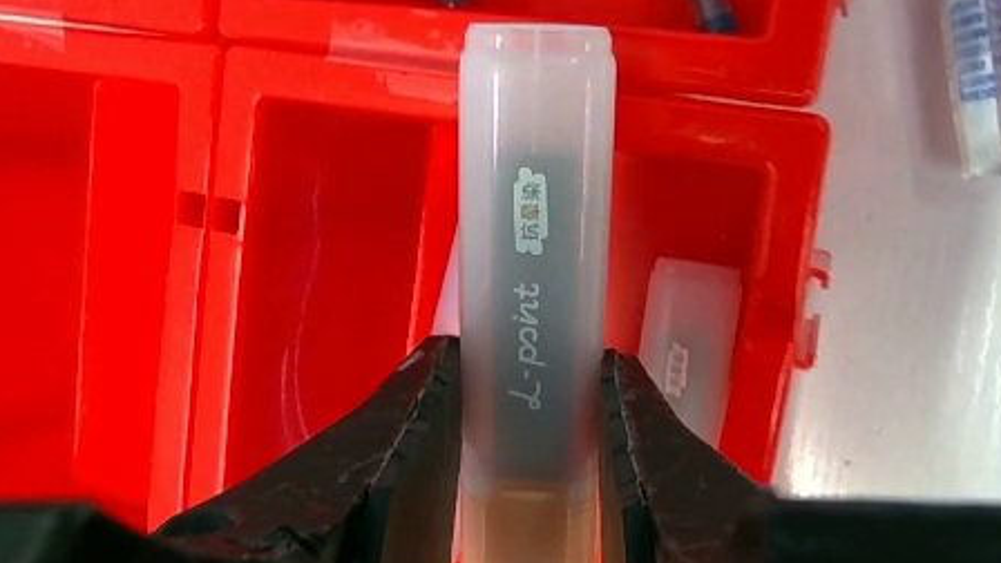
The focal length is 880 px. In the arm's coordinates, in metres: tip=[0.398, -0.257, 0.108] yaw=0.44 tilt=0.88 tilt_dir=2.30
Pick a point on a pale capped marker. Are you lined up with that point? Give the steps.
Pale capped marker: pixel (684, 345)
Where the gripper would land if lowered straight down: (532, 372)
Gap right in the image ≈ 0.011 m
Gap up in the image ≈ -0.004 m
Image right, in the arm's axes = (cos(yaw), sin(yaw)) = (cos(0.44), sin(0.44)) = (0.905, 0.426)
Image up, in the arm's axes = (-sin(yaw), cos(yaw)) = (-0.426, 0.905)
Move = gap right × image right + gap up × image up = 0.011 × (0.905, 0.426) + (-0.004) × (-0.426, 0.905) = (0.012, 0.001) m
Target = tip + move = (0.398, -0.257) + (0.012, 0.001) = (0.410, -0.256) m
Length of the move = √(0.012² + 0.001²) = 0.012 m
Lined up (within 0.02 m)? 0.012 < 0.02, so yes
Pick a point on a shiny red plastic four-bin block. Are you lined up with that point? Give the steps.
Shiny red plastic four-bin block: pixel (155, 177)
Where the gripper would land if lowered straight down: (532, 372)
Gap right in the image ≈ -0.162 m
Gap up in the image ≈ 0.039 m
Image right, in the arm's axes = (cos(yaw), sin(yaw)) = (cos(0.44), sin(0.44)) = (0.905, 0.426)
Image up, in the arm's axes = (-sin(yaw), cos(yaw)) = (-0.426, 0.905)
Move = gap right × image right + gap up × image up = -0.162 × (0.905, 0.426) + 0.039 × (-0.426, 0.905) = (-0.163, -0.034) m
Target = tip + move = (0.398, -0.257) + (-0.163, -0.034) = (0.235, -0.291) m
Length of the move = √((-0.163)² + (-0.034)²) = 0.167 m
Lined up (within 0.02 m)? 0.167 ≥ 0.02, so no
